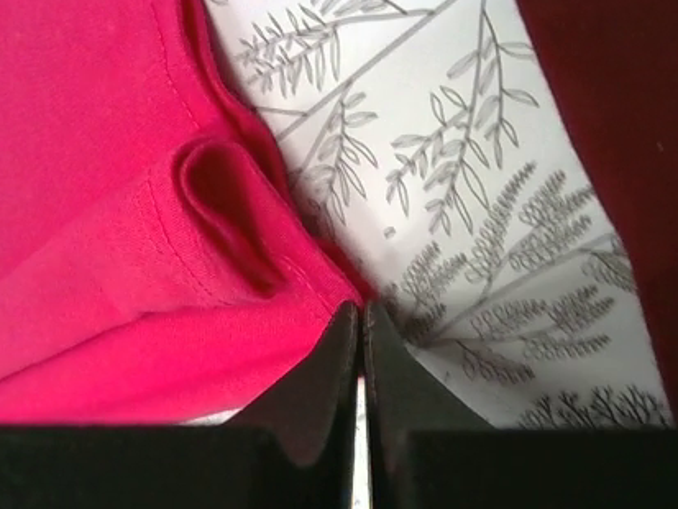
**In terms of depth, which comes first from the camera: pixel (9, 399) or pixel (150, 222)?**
Pixel (150, 222)

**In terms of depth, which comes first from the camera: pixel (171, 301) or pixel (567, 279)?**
Pixel (567, 279)

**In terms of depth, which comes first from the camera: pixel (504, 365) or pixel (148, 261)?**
Pixel (504, 365)

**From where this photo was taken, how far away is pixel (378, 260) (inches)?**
5.8in

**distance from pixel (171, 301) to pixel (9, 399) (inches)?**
5.2in

